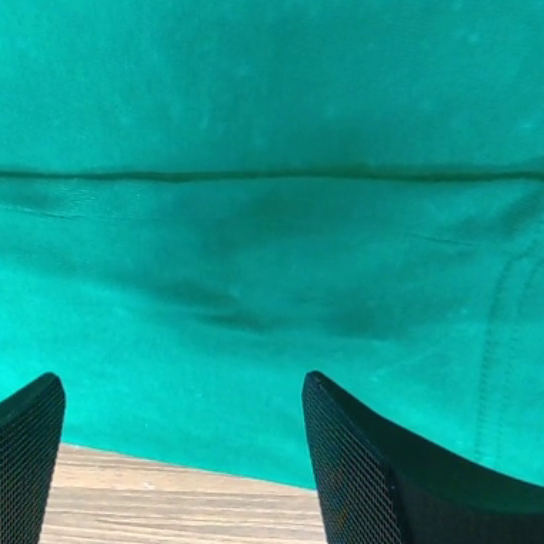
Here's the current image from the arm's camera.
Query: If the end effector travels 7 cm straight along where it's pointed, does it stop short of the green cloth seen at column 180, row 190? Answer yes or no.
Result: No
